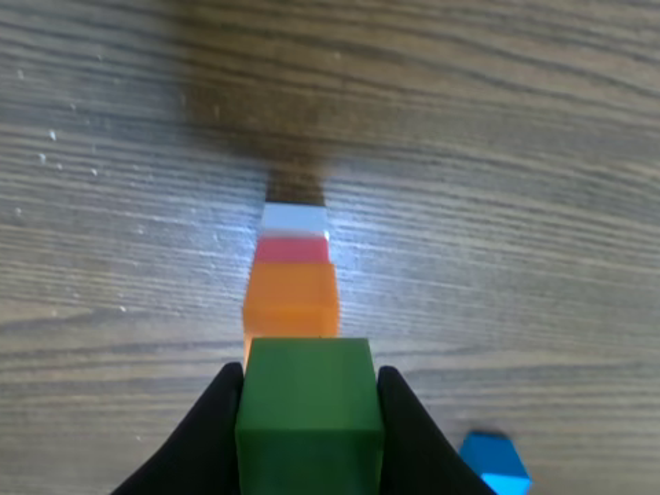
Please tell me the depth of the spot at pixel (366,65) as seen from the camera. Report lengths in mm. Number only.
168

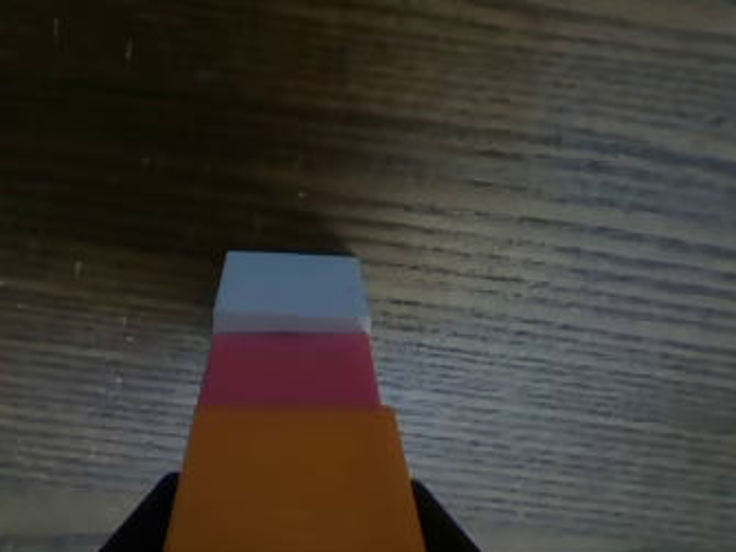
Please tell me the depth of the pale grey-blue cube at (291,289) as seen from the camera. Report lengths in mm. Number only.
123

